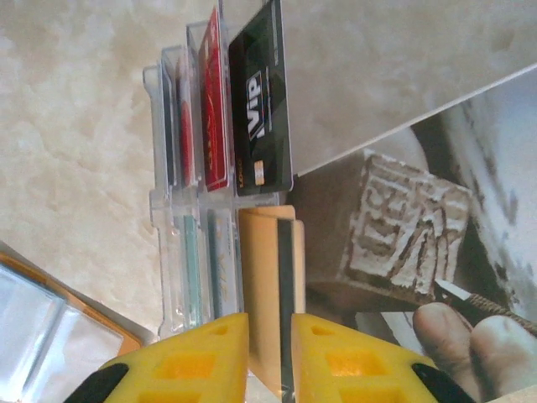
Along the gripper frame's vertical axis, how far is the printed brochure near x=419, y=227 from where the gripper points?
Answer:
You'd move 1.0in down.
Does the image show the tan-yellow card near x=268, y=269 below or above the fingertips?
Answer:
The tan-yellow card near x=268, y=269 appears above the fingertips in the image.
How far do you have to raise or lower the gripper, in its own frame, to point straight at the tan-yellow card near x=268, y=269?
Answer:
Shift 0.8in down.
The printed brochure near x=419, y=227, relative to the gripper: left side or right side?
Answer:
I'm going with right.
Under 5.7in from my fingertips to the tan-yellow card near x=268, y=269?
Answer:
Yes
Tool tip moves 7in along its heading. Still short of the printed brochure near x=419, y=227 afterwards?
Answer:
No
